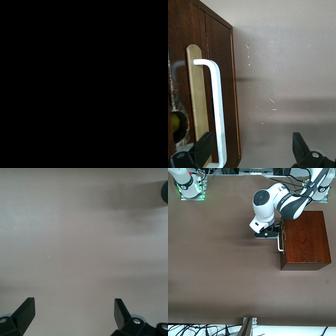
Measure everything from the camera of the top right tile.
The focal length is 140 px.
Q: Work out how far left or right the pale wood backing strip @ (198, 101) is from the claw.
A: Left: 7.7 cm
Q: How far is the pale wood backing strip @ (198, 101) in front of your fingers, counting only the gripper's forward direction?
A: 2.6 cm
